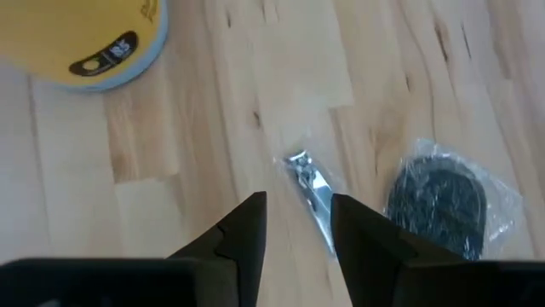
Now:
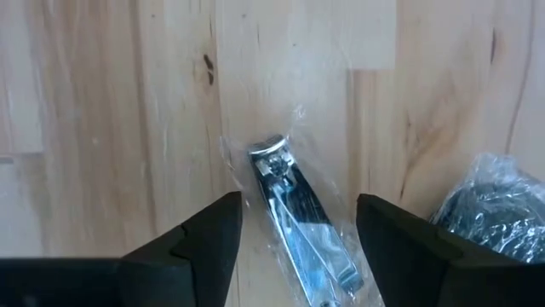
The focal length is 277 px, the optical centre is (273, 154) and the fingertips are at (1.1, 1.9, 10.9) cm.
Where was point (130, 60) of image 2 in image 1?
[218, 120]
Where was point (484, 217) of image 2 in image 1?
[425, 179]
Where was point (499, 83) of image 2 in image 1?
[417, 100]
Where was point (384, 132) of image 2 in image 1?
[357, 138]
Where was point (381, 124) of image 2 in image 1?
[354, 134]
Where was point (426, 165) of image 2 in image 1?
[386, 151]
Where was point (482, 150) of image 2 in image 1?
[418, 137]
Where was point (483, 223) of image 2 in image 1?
[425, 183]
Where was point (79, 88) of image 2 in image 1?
[194, 136]
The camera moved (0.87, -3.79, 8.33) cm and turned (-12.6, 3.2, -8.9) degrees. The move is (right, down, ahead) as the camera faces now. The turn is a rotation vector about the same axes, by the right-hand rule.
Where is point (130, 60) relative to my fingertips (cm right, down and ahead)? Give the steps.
Same point in image 1: (218, 120)
Lens distortion: small
With the camera's turn undone = (218, 120) rotated by (12.6, -3.2, 8.9) degrees = (209, 45)
Parallax in x = 209 − 130 = 79 px
Pixels from centre = 209 − 273 = -64 px
Depth = (focal length × move right − pixels from centre × move ahead) / parallax = (277 × 0.87 − (-64) × 8.33) / 79 = (240.99 − (-533.12)) / 79 = 774.11 / 79 = 9.8 cm
Right of the camera = (x − centre x) × depth / focal length = (130 − 273) × 9.8 / 277 = -5.1 cm
Down from the camera = (y − centre y) × depth / focal length = (60 − 154) × 9.8 / 277 = -3.3 cm
Offset = (right, down, depth) − fingertips = (-5.1, -3.3, 9.8) − (1.1, 1.9, 10.9) = (-6.2, -5.2, -1.1) cm
Between the fingers? no
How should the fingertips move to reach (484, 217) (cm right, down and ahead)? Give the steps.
Same point in image 1: (425, 179)
Lens distortion: small
With the camera's turn undone = (425, 179) rotated by (12.6, -3.2, 8.9) degrees = (404, 140)
Parallax in x = 404 − 484 = -80 px
Pixels from centre = 404 − 273 = 131 px
Depth = (focal length × move right − pixels from centre × move ahead) / parallax = (277 × 0.87 − 131 × 8.33) / (-80) = (240.99 − 1091.23) / (-80) = -850.24 / (-80) = 10.6 cm
Right of the camera = (x − centre x) × depth / focal length = (484 − 273) × 10.6 / 277 = 8.1 cm
Down from the camera = (y − centre y) × depth / focal length = (217 − 154) × 10.6 / 277 = 2.4 cm
Offset = (right, down, depth) − fingertips = (8.1, 2.4, 10.6) − (1.1, 1.9, 10.9) = (7.0, 0.5, -0.3) cm
Between the fingers? no
